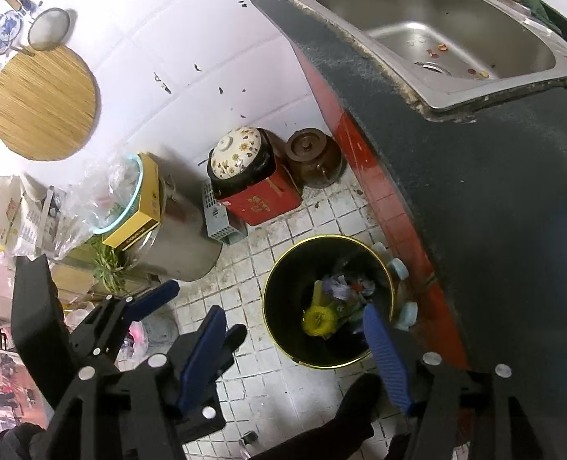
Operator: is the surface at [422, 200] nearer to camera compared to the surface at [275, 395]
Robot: yes
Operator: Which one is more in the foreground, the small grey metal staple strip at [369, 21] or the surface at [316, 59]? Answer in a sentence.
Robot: I can't see the small grey metal staple strip here.
